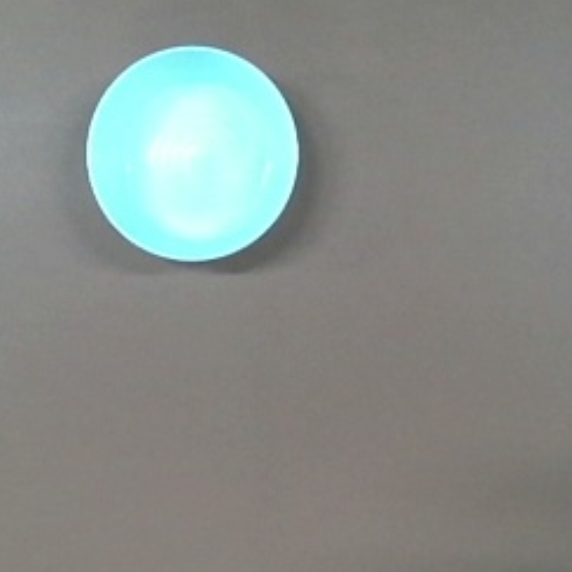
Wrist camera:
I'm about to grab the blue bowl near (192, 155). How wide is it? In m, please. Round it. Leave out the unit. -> 0.12
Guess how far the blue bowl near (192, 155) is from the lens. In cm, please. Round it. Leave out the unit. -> 55
